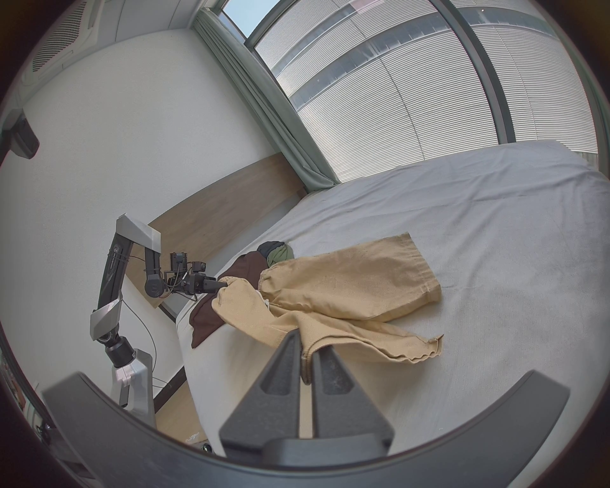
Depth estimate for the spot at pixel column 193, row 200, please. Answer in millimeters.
906 millimeters.
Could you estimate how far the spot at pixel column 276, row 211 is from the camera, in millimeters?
1308 millimeters.
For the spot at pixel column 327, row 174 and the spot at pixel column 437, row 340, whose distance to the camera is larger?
The spot at pixel column 327, row 174.
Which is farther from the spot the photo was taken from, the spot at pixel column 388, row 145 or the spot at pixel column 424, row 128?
The spot at pixel column 388, row 145.
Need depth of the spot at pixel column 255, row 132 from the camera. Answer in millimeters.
1248 millimeters.
